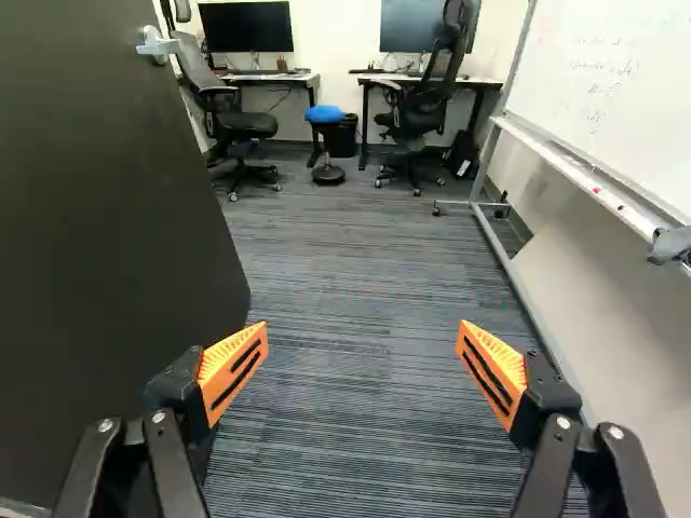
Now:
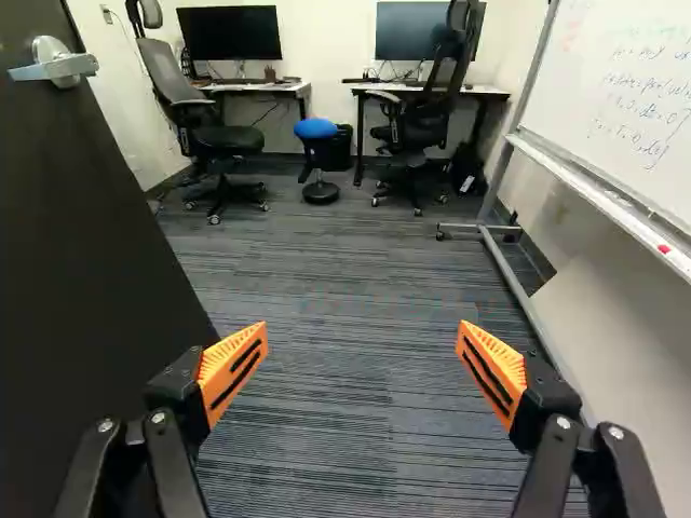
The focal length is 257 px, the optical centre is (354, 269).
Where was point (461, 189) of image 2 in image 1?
[458, 173]
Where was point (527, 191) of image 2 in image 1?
[515, 172]
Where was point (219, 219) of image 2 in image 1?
[237, 197]
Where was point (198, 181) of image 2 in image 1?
[215, 165]
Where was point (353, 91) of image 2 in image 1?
[359, 80]
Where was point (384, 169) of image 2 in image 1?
[387, 156]
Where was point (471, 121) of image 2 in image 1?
[468, 110]
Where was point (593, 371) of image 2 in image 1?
[557, 309]
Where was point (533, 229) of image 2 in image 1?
[519, 203]
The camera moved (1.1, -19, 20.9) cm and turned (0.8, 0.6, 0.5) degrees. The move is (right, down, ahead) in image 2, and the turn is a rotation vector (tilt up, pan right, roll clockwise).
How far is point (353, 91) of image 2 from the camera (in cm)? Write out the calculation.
Match in image 1: (359, 80)
Lens distortion: small
With the camera's turn undone = (359, 80) rotated by (-0.8, -0.6, -0.5) degrees = (355, 85)
Shift in y = 85 - 91 = -6 px, too small to triangulate
Estimated depth ≈ 199.3 cm
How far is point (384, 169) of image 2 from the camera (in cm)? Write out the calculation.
Match in image 1: (387, 156)
Lens distortion: small
With the camera's turn undone = (387, 156) rotated by (-0.8, -0.6, -0.5) degrees = (383, 160)
Shift in y = 160 - 169 = -9 px, too small to triangulate
Estimated depth ≈ 273.8 cm
